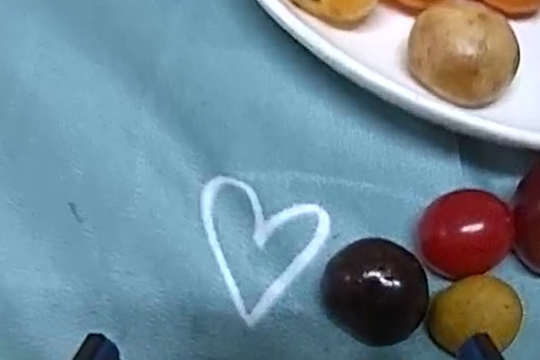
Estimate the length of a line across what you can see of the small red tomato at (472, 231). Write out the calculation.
Physical size: about 3.0 cm
Opposite edges: (417, 244), (513, 222)
Apparent size = sqrt((513 - 417)^2 + (244 - 222)^2) = 98 px
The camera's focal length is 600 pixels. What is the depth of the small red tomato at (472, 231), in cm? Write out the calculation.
Distance from the camera = focal length * physical size / apparent size = 600 * 3.0 / 98 = 18.4 cm
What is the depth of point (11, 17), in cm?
22.8
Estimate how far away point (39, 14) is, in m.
0.23
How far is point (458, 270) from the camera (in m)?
0.18
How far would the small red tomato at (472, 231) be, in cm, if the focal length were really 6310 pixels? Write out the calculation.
Distance from the camera = focal length * physical size / apparent size = 6310 * 3.0 / 98 = 193.2 cm
